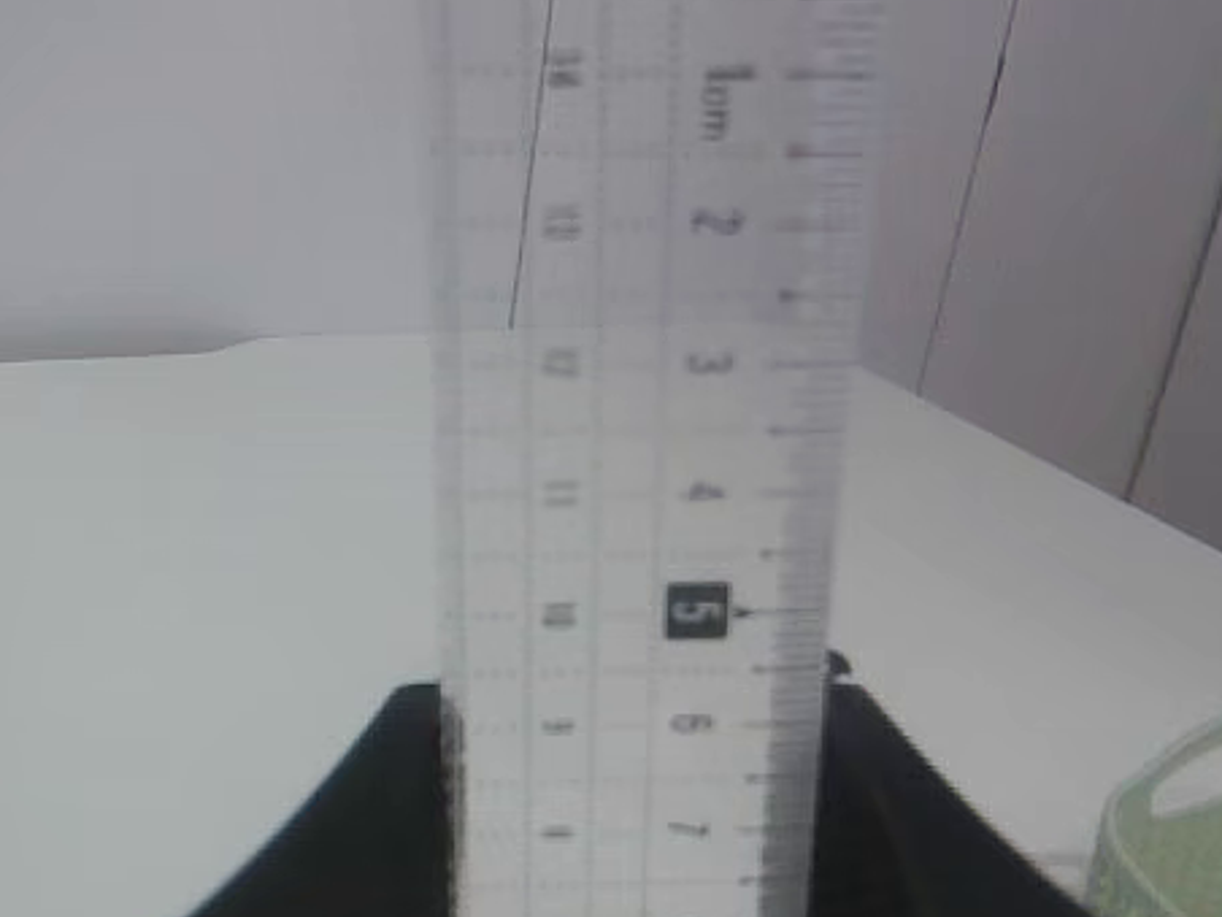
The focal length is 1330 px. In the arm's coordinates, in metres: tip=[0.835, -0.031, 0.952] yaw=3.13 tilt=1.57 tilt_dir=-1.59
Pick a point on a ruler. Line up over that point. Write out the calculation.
Ruler: at (644, 480)
Going straight down, the gripper lands at: (629, 780)
Offset right in the picture ~ -0.004 m
Offset up in the picture ~ -0.007 m (measured in the arm's xy plane; from this camera angle, the point appears above the landing spot)
Picture right, in the arm's axes = (cos(yaw), sin(yaw)) = (cos(3.13), sin(3.13)) = (-1.000, 0.012)
Picture up, in the arm's axes = (-sin(yaw), cos(yaw)) = (-0.012, -1.000)
Move = offset right * picture right + offset up * picture up = -0.004 * (-1.000, 0.012) + (-0.007) * (-0.012, -1.000) = (0.004, 0.007) m
New position = tip + move = (0.835, -0.031) + (0.004, 0.007) = (0.839, -0.024) m
Length of the move = sqrt(0.004**2 + 0.007**2) = 0.008 m
Lined up already (within 0.02 m)? 0.008 < 0.02, so yes
